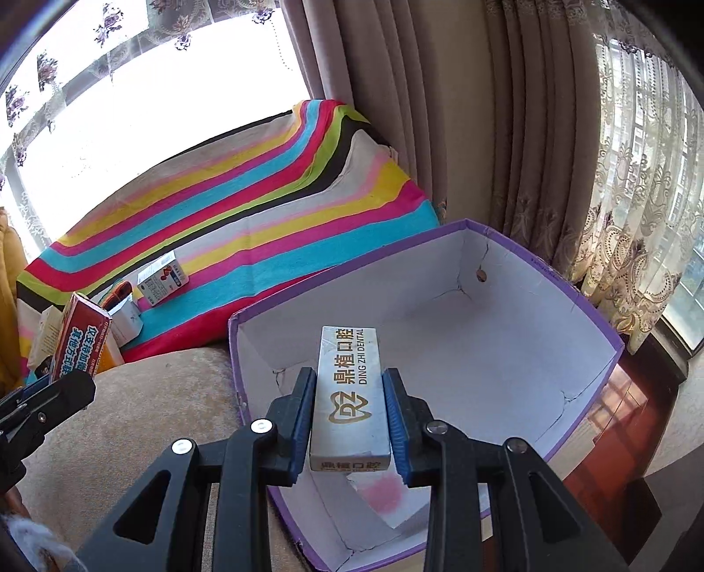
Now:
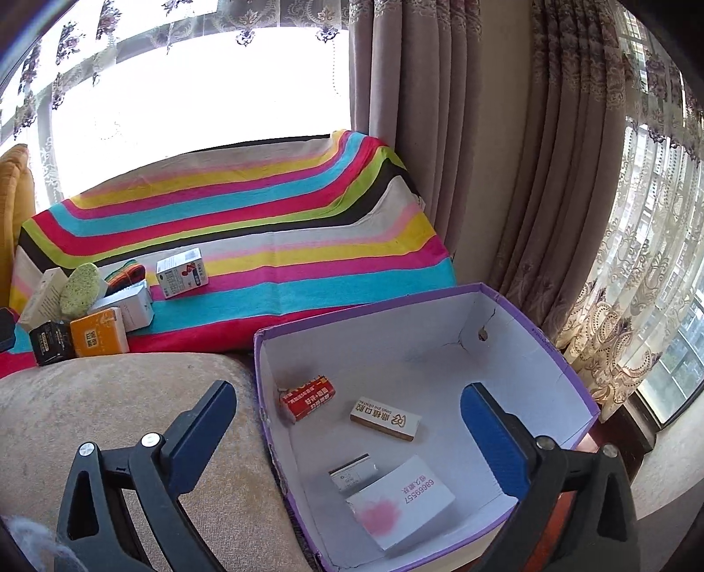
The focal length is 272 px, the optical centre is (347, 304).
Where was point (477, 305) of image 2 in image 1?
[467, 244]
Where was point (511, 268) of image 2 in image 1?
[510, 205]
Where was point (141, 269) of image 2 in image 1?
[127, 285]
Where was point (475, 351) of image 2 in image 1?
[477, 295]
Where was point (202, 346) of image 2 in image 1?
[186, 342]
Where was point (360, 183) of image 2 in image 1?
[326, 148]
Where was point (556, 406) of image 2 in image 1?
[574, 343]
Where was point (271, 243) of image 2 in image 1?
[246, 227]
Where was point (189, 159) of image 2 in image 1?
[161, 169]
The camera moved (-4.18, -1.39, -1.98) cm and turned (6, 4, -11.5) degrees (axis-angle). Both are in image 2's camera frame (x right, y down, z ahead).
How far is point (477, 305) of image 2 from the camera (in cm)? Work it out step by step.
Same point in image 1: (467, 244)
Lens distortion: too large to triangulate
Depth: about 34.9 cm
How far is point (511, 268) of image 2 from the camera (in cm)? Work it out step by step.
Same point in image 1: (510, 205)
Lens distortion: too large to triangulate
Depth: about 82.2 cm
